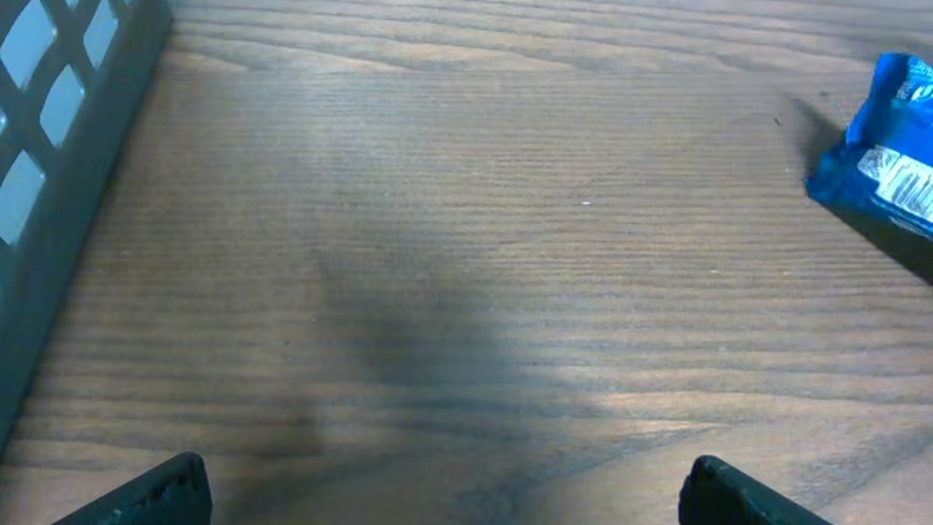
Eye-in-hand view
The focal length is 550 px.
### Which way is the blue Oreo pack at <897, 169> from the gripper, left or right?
right

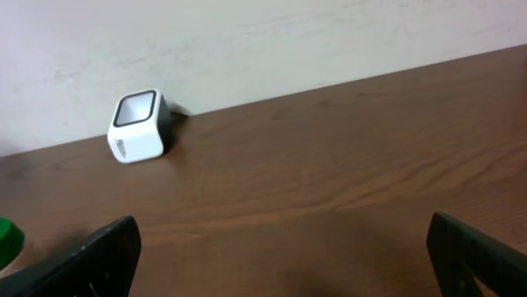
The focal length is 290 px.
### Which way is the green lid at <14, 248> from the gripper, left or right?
left

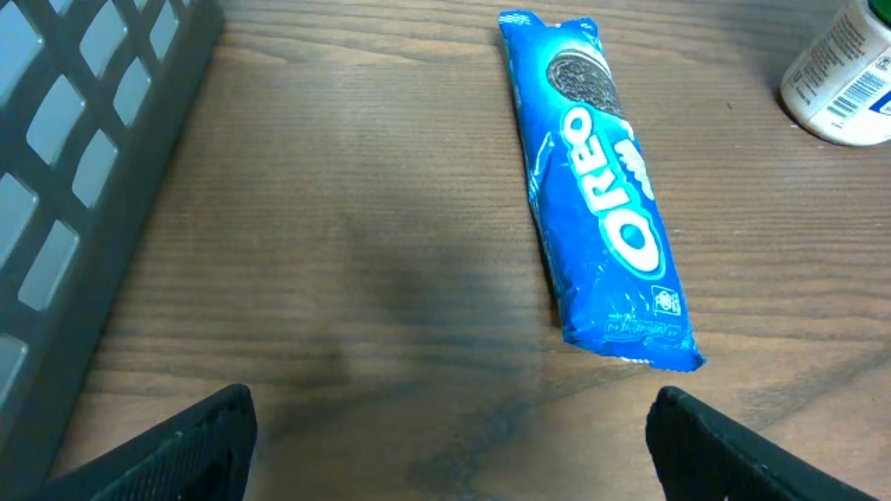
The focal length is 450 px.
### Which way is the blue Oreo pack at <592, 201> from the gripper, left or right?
right

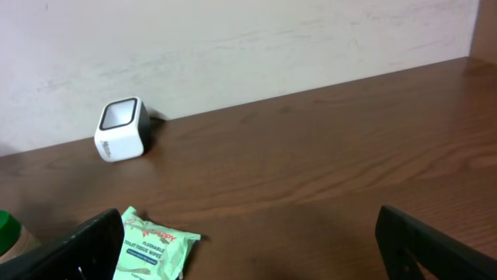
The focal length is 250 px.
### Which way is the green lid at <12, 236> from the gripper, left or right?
left

